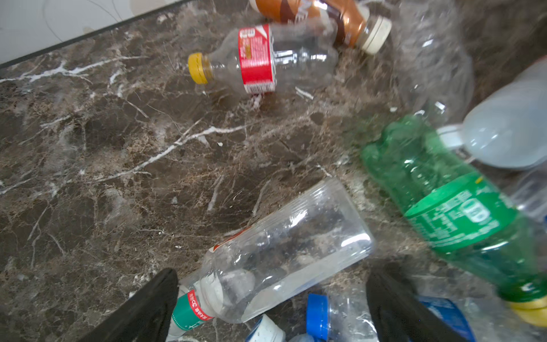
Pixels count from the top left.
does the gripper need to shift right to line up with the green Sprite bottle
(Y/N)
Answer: Y
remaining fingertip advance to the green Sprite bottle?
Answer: 41 mm
